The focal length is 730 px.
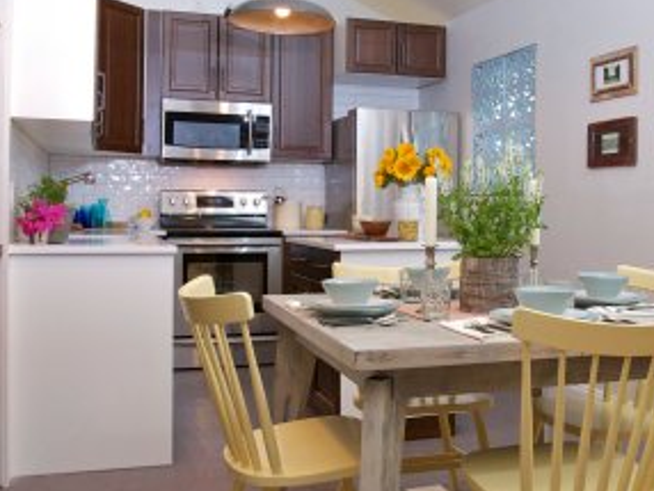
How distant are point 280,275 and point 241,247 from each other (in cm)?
32

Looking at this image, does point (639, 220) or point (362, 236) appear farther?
point (362, 236)

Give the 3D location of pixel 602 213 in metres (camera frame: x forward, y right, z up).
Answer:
(3.67, 1.42, 0.17)

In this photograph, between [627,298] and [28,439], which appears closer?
[627,298]

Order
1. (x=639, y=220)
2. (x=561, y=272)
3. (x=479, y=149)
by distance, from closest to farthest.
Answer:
(x=639, y=220) → (x=561, y=272) → (x=479, y=149)

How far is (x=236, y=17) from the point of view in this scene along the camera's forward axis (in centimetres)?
366

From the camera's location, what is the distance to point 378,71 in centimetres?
521

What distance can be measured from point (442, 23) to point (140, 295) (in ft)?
11.2

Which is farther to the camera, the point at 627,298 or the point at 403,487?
the point at 403,487

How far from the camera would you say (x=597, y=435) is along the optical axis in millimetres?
2085

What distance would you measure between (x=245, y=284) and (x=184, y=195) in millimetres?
861

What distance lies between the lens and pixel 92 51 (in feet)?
9.83

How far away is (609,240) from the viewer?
363 centimetres

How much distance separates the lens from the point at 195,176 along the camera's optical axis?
540 cm

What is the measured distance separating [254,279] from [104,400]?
1947 mm

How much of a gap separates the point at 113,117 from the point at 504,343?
3.65 meters

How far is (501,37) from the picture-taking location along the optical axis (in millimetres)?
4561

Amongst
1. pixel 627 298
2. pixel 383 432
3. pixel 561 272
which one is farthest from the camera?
pixel 561 272

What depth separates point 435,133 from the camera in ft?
16.4

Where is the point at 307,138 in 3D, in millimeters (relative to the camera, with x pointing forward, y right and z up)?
(5293, -130, 785)

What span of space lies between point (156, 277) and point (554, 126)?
2354mm

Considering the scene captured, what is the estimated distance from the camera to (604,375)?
1.76m

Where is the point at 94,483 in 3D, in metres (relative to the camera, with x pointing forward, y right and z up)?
(2.88, -0.87, -0.90)
